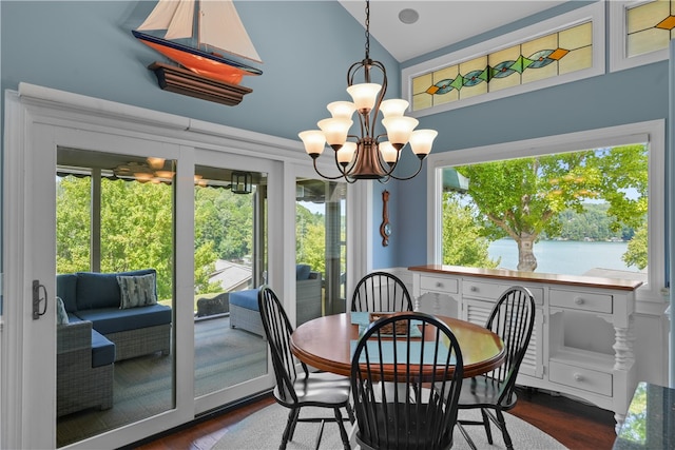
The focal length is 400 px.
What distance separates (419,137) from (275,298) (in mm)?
1261

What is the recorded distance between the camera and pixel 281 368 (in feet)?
6.60

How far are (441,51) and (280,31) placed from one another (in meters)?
1.72

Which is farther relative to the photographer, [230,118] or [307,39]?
[307,39]

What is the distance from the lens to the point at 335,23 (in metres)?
3.76

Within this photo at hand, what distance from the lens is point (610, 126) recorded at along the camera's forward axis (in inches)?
118

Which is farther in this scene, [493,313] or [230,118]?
[230,118]

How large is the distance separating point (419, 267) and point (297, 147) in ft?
5.26

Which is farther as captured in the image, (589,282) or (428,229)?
(428,229)

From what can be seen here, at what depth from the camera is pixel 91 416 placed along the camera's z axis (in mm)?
2361

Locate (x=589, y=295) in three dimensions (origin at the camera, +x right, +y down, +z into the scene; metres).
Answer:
(1.77, 0.50, 2.79)

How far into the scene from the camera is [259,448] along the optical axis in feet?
8.06

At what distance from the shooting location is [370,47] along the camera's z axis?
4.05 metres

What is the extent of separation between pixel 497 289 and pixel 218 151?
244 centimetres

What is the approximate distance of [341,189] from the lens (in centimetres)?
394

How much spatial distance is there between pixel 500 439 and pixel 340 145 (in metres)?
2.14

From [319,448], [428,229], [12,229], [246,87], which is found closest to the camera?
[12,229]

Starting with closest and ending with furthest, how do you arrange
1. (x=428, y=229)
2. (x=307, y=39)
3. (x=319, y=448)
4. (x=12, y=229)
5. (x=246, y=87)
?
1. (x=12, y=229)
2. (x=319, y=448)
3. (x=246, y=87)
4. (x=307, y=39)
5. (x=428, y=229)

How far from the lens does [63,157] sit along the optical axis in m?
2.23

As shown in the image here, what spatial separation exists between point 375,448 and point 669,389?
1045mm

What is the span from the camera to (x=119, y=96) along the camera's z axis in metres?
2.39

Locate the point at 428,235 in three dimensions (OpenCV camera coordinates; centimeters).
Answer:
(96, 11, 416)

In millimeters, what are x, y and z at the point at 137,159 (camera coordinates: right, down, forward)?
(-1274, -417, 2531)
